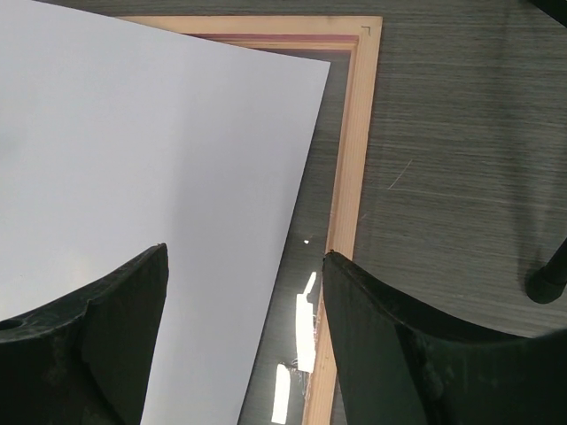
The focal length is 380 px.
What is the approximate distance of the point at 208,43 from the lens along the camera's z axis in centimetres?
32.6

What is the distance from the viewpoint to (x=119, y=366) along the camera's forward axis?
0.093 meters

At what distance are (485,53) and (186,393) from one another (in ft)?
1.154

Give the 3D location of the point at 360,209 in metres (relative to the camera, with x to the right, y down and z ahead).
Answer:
(0.058, -0.002, 0.300)

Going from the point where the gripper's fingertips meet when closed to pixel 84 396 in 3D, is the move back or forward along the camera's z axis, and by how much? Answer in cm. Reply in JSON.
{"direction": "back", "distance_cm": 7.5}

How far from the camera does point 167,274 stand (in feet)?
0.494

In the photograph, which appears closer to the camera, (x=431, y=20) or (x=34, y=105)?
(x=431, y=20)

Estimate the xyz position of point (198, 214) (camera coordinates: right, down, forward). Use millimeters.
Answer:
(-73, 2, 319)

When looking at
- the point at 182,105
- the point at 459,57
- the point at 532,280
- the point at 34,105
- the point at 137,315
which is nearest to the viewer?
the point at 137,315

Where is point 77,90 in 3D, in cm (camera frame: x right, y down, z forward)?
(-19.6, -11.6, 34.6)

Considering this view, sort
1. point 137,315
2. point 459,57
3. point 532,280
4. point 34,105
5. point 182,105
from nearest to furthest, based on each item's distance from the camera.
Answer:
point 137,315, point 532,280, point 459,57, point 182,105, point 34,105

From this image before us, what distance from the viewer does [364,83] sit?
296 mm

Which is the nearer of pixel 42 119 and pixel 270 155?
pixel 270 155

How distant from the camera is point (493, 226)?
285 millimetres

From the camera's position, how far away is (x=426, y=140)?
296 millimetres

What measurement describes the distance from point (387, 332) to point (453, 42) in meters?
0.284

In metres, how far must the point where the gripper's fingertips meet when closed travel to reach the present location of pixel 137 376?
0.057

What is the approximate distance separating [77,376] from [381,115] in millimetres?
279

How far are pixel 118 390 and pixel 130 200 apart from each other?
26.2 cm

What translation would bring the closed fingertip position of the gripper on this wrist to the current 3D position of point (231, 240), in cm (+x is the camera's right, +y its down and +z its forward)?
(-2.7, 0.6, 16.5)

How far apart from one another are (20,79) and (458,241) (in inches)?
16.62

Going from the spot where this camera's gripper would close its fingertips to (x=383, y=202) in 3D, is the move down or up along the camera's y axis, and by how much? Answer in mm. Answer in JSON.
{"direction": "up", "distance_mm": 25}

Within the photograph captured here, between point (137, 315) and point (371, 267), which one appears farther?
point (371, 267)

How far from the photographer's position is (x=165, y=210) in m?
0.324

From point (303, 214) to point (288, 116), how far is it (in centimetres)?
8.1

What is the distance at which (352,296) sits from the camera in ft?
0.346

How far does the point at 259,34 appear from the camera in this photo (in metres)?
0.314
